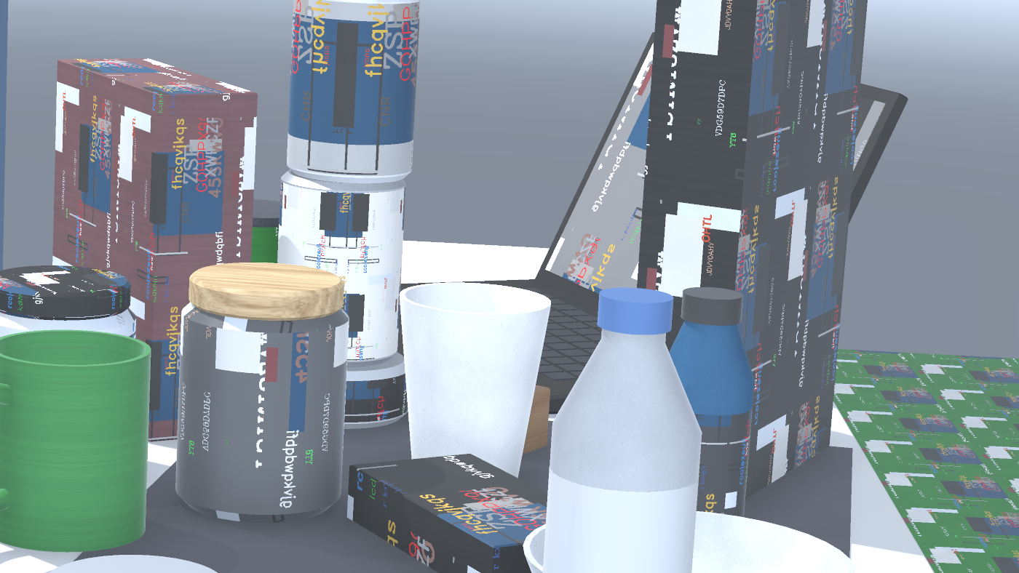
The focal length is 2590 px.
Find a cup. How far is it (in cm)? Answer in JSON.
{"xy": [472, 369], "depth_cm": 139.2}
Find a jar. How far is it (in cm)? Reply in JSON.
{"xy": [262, 392], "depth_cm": 131.2}
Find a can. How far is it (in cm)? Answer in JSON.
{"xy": [351, 251], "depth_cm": 151.1}
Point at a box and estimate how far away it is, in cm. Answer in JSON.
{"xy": [448, 511], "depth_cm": 126.9}
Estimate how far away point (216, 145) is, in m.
1.457
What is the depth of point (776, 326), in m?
1.433
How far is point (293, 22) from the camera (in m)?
1.511
